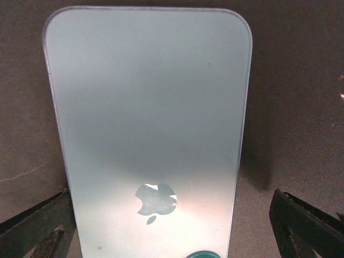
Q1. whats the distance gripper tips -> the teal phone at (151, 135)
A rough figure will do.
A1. 4 cm.

